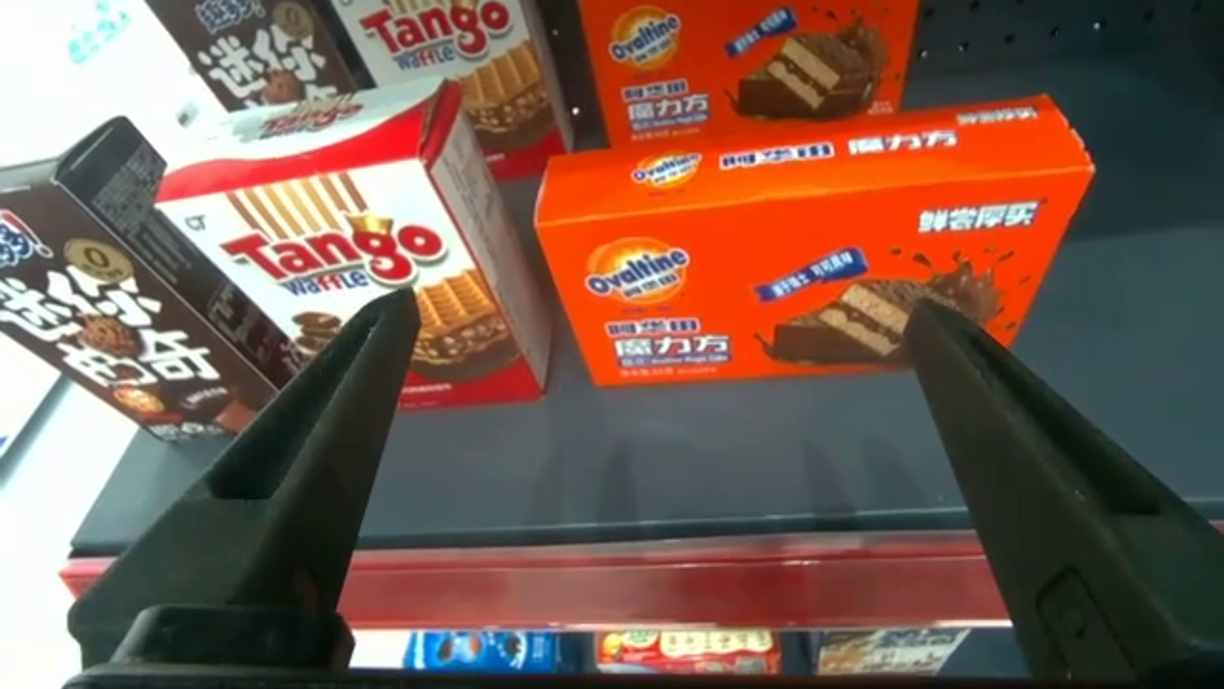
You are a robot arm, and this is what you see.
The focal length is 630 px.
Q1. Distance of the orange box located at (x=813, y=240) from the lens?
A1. 20.8 centimetres

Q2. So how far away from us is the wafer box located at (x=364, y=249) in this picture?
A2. 21.5 centimetres

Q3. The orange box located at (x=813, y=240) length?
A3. 17.1 centimetres

